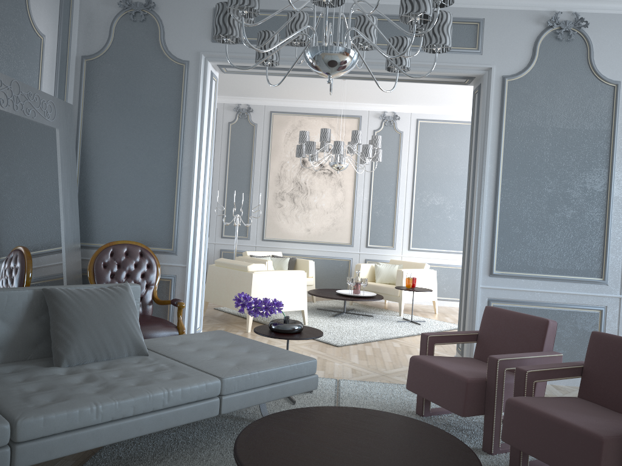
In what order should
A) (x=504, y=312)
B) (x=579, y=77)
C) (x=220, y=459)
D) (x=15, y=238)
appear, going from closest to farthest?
(x=220, y=459) < (x=504, y=312) < (x=15, y=238) < (x=579, y=77)

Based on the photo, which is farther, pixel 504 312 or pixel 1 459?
pixel 504 312

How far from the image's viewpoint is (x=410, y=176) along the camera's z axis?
751cm

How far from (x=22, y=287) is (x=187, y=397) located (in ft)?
2.95

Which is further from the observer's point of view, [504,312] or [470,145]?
[470,145]

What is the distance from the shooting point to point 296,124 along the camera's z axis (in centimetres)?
760

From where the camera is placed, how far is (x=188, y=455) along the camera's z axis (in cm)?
230

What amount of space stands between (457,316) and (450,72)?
12.0ft

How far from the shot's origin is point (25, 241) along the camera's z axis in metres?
3.29

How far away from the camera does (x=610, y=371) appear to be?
236 cm

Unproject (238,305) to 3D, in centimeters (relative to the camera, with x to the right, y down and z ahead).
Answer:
(-42, 47, 310)

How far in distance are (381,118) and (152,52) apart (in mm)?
4118

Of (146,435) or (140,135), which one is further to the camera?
(140,135)

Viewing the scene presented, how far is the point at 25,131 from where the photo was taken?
11.0 feet

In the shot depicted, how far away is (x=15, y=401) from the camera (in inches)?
72.1

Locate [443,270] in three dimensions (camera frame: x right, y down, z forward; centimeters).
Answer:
(184, 66, 748)

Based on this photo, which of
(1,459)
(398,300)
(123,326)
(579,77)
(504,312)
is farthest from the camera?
(398,300)

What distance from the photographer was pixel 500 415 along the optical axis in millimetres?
2530

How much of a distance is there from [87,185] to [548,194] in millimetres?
3373

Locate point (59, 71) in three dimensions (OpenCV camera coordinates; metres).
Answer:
(-1.78, -1.08, 3.83)

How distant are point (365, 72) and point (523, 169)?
53.0 inches

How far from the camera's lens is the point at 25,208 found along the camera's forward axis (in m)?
3.31

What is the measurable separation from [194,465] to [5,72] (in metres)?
2.55
